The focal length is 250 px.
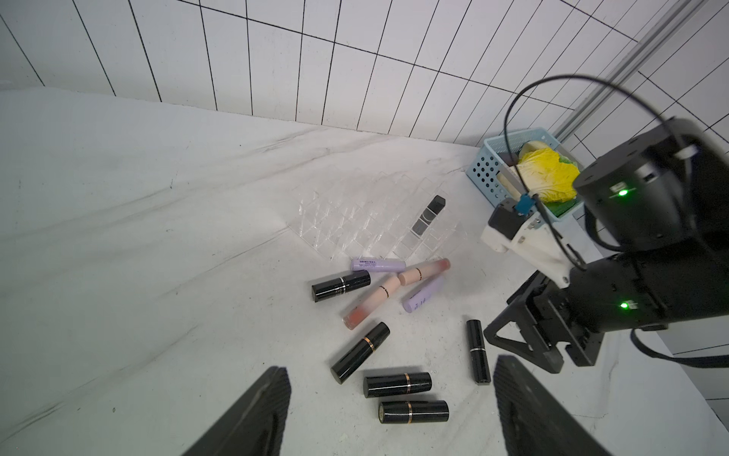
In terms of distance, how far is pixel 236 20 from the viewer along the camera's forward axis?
366mm

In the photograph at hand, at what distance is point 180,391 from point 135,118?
356 mm

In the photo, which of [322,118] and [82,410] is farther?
[322,118]

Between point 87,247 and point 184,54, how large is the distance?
284 mm

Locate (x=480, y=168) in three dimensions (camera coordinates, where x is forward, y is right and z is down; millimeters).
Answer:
(544, 218, -121)

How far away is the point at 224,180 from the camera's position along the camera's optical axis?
1.194 feet

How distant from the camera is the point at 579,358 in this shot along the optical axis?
0.660 ft

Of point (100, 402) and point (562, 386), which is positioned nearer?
point (100, 402)

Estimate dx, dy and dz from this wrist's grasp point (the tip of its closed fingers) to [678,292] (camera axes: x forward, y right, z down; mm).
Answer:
(59, 183, -15)

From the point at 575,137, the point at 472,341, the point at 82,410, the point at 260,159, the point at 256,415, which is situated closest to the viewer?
the point at 256,415

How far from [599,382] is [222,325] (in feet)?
1.810

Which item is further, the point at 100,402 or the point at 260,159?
the point at 260,159

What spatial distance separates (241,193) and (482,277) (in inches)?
15.73

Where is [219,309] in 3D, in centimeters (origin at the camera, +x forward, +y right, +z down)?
(27.9, -17.2, 8.2)

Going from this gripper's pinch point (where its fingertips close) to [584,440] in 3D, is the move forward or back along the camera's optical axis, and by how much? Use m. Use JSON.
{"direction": "back", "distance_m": 0.035}

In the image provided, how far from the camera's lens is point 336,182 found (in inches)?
17.13

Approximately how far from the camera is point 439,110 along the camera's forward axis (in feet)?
1.896

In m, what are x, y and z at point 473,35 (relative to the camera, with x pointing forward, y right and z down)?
(0.470, 0.177, -0.334)

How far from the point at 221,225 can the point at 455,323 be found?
0.344 meters

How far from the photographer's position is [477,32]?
46.9cm

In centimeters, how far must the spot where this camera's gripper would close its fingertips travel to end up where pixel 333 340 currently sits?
22.8

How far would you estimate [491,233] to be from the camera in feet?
0.813

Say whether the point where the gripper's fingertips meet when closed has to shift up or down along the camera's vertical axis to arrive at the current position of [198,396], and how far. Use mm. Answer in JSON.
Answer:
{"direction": "down", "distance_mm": 95}

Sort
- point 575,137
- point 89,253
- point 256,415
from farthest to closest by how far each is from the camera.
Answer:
point 575,137
point 89,253
point 256,415

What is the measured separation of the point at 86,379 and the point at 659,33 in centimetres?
104.6

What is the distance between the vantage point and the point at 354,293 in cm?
34.3

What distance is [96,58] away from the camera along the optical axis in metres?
0.356
